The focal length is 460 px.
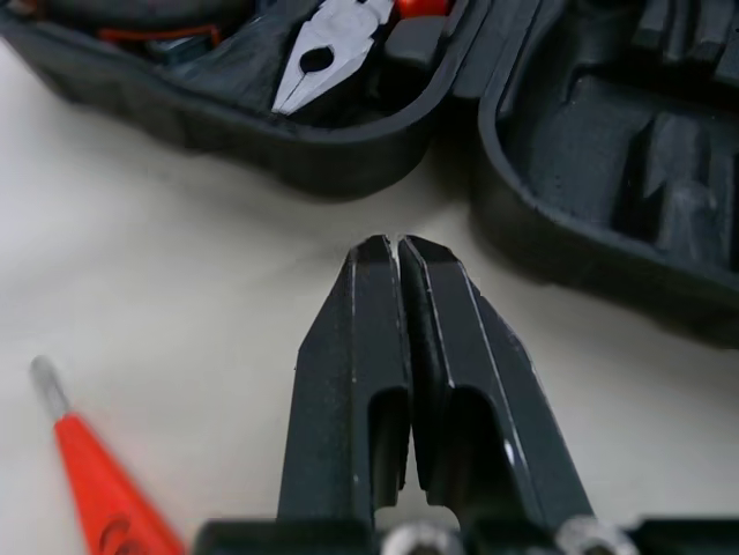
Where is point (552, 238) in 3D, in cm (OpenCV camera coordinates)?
(3.9, -0.8, 9.8)

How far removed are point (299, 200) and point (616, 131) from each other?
9.4 centimetres

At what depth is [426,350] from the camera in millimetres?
64

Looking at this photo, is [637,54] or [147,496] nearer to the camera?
[147,496]

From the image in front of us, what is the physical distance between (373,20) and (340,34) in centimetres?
1.0

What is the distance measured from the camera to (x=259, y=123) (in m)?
0.109

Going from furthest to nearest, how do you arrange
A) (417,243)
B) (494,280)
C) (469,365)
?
(494,280) → (417,243) → (469,365)

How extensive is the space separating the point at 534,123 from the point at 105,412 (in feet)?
0.448

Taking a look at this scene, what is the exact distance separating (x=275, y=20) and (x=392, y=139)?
0.053 meters

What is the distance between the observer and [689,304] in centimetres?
9.4

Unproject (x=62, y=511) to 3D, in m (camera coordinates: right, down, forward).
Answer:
(-0.069, 0.053, 0.101)

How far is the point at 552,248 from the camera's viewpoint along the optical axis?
99 millimetres

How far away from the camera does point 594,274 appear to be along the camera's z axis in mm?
99

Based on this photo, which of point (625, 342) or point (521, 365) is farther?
point (625, 342)

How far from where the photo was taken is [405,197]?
132 millimetres

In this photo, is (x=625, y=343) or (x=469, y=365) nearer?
(x=469, y=365)

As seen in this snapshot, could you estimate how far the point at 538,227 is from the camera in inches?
3.84

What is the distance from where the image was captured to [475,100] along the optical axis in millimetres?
110

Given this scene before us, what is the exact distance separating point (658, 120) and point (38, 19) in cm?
16.6

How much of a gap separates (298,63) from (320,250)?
4.9cm

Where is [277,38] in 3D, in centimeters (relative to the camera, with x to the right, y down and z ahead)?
(-2.5, -6.4, 12.1)

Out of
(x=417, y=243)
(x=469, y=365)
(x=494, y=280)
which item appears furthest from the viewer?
(x=494, y=280)

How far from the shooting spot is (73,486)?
0.099 meters
